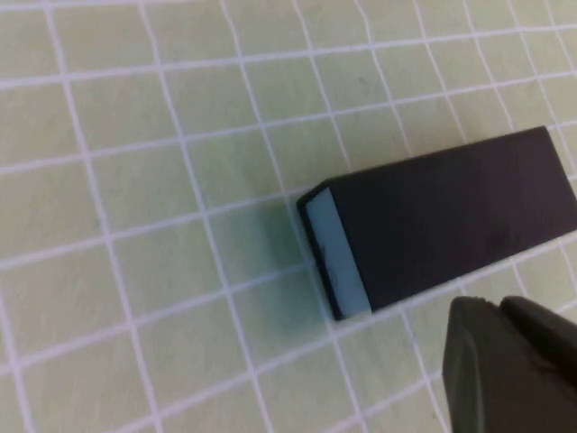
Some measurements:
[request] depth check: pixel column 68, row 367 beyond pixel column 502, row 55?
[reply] No
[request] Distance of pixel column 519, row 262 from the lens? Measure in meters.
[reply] 0.345 m
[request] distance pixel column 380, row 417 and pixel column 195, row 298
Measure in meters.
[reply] 0.110 m
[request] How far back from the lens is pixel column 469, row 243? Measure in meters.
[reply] 0.282 m
